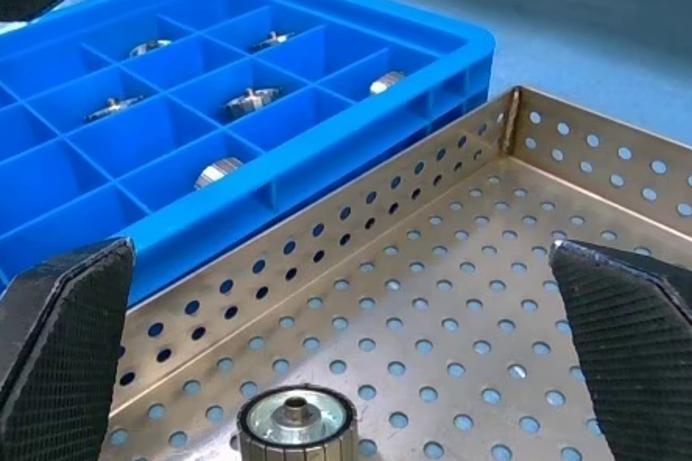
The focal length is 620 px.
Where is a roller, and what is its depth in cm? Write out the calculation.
Position in the image: (295, 447)
Edges: (241, 454), (357, 446)
Apparent span = sqrt((357 - 241)^2 + (454 - 446)^2) = 116 px
True span: about 3.3 cm
Depth = focal length * true span / apparent span = 620 * 3.3 / 116 = 17.6 cm
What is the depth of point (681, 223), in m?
0.26
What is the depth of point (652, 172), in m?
0.26
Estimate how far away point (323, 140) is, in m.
0.24
